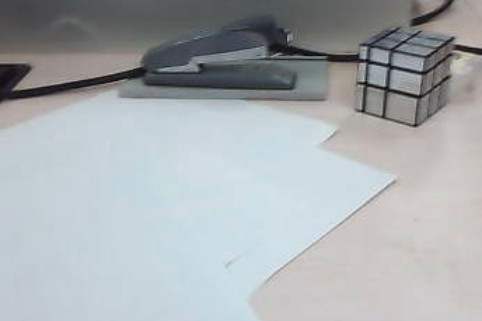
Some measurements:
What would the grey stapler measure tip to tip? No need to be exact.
Tip to tip, the grey stapler measures about 110mm.
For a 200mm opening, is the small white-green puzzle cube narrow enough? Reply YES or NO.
YES
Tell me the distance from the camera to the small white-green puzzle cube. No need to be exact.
The distance between the camera and the small white-green puzzle cube comes out to 491mm.
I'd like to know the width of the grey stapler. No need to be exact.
Side to side, the width of the grey stapler is about 51mm.
